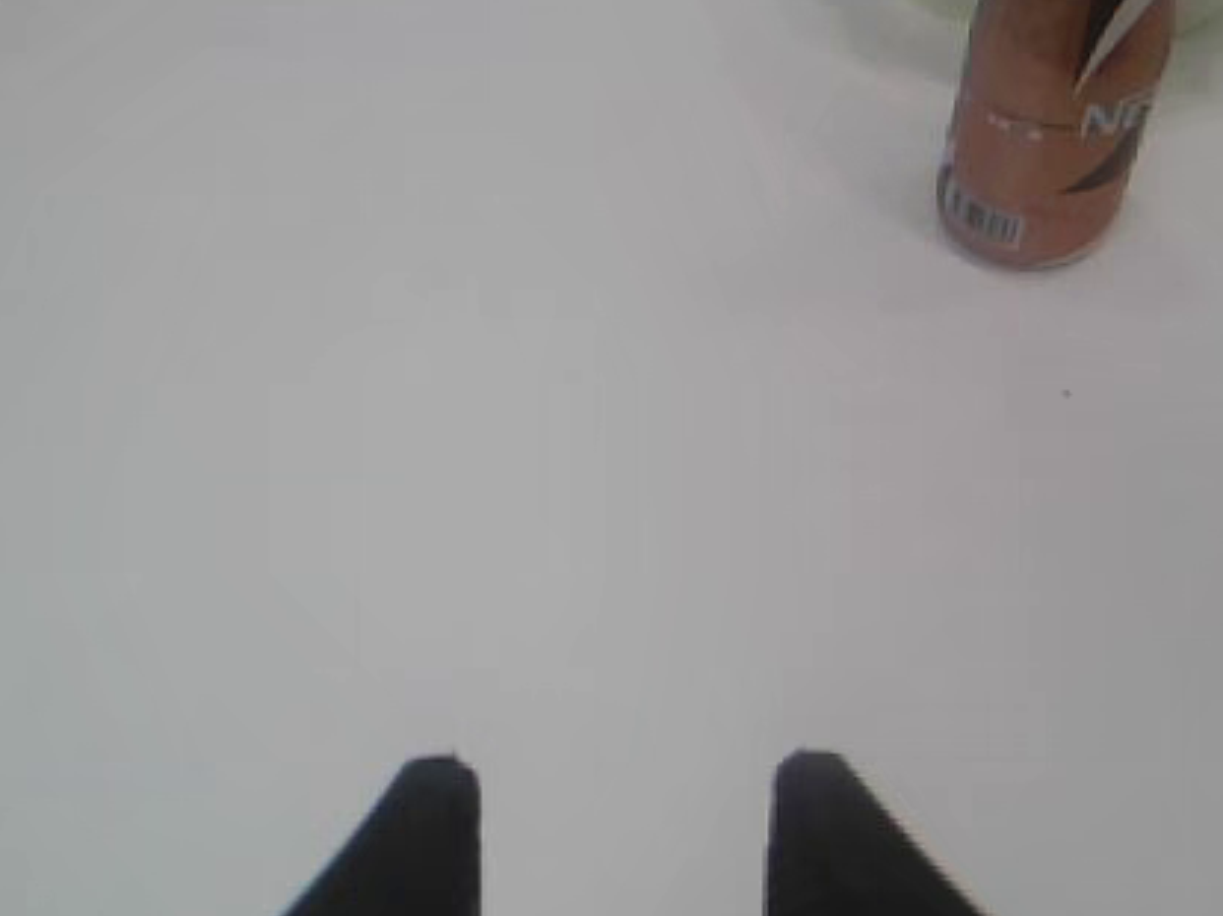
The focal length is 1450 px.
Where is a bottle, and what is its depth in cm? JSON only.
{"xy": [1070, 45], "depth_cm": 41.3}
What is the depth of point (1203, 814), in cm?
36.9
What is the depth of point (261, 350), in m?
0.48
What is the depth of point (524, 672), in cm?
40.2
